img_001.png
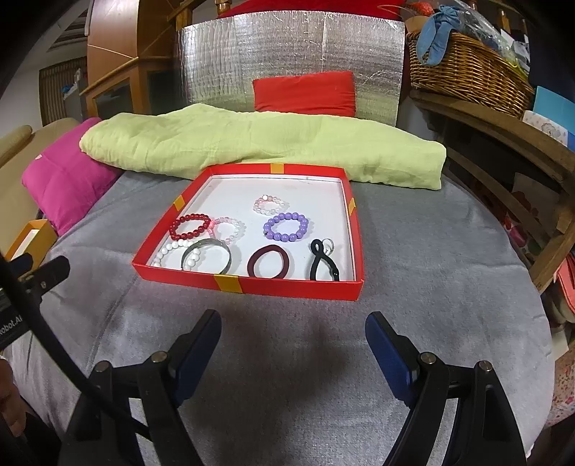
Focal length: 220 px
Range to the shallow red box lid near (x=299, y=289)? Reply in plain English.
In camera coordinates, the shallow red box lid near (x=299, y=289) has a depth of 20.3 centimeters.

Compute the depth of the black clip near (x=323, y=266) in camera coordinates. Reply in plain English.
Looking through the camera, the black clip near (x=323, y=266) is about 23.9 centimeters away.

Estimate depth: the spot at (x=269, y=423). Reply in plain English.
The distance between the lens and the spot at (x=269, y=423) is 12.9 centimeters.

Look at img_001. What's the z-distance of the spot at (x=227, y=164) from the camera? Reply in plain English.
The distance from the camera to the spot at (x=227, y=164) is 39.0 centimeters.

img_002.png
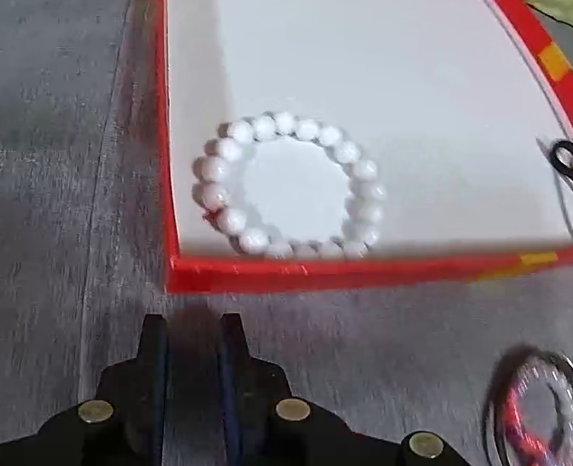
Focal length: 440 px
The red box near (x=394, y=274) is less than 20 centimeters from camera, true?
yes

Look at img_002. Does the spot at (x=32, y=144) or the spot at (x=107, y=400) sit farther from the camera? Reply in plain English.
Measured from the camera, the farther of the spot at (x=32, y=144) and the spot at (x=107, y=400) is the spot at (x=32, y=144).

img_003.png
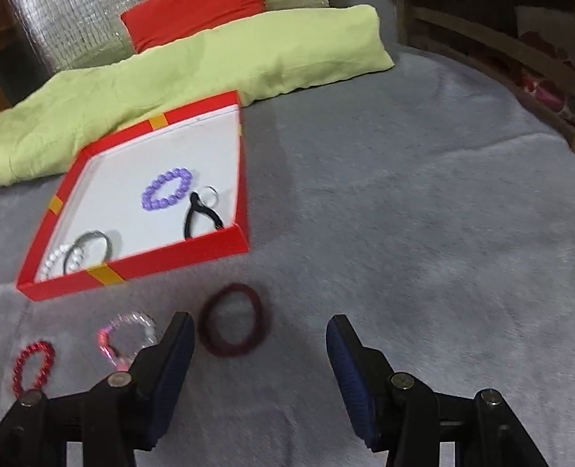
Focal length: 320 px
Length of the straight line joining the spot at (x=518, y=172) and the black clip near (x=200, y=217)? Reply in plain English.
Taking depth into account, the spot at (x=518, y=172) and the black clip near (x=200, y=217) are 30.6 centimeters apart.

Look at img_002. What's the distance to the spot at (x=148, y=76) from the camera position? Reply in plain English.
The spot at (x=148, y=76) appears at a camera distance of 16.2 centimeters.

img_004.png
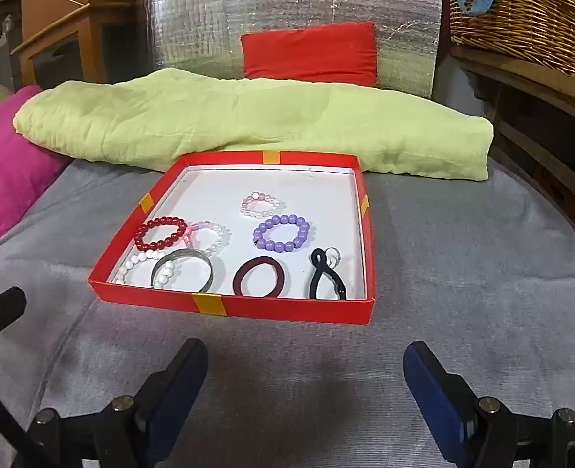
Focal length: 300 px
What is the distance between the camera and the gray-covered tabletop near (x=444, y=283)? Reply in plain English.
The camera sees the gray-covered tabletop near (x=444, y=283) at a depth of 26.1 centimeters.

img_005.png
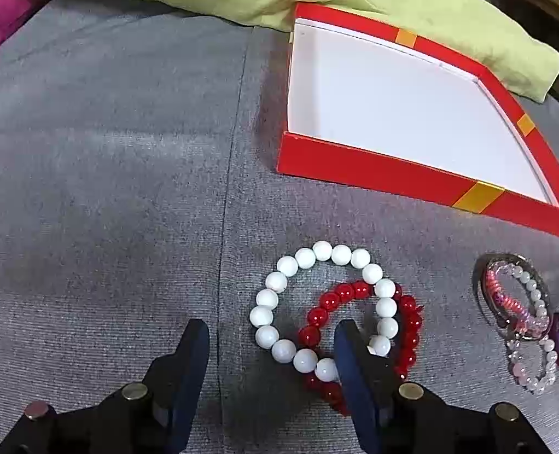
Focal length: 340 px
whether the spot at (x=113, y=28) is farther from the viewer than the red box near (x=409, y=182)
yes

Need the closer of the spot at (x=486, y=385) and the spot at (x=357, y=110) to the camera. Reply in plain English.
Comparing the spot at (x=486, y=385) with the spot at (x=357, y=110), the nearer to the camera is the spot at (x=486, y=385).

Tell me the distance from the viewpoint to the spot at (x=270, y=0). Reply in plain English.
Looking through the camera, the spot at (x=270, y=0) is about 30.1 centimeters away.

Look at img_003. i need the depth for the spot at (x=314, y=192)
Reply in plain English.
Relative to the camera, the spot at (x=314, y=192) sits at a depth of 27.2 centimeters.

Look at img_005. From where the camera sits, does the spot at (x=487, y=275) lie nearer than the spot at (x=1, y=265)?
no

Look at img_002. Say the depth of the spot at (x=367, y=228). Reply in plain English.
The camera sees the spot at (x=367, y=228) at a depth of 15.7 centimeters.

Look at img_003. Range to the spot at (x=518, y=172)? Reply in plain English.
The spot at (x=518, y=172) is at a depth of 24.1 centimeters.

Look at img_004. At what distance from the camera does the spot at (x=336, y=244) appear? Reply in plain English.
The camera sees the spot at (x=336, y=244) at a depth of 29.8 centimeters.

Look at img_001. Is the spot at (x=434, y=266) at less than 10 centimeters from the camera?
no

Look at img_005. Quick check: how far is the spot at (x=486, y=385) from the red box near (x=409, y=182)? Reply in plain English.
The distance from the spot at (x=486, y=385) to the red box near (x=409, y=182) is 12.6 centimeters.

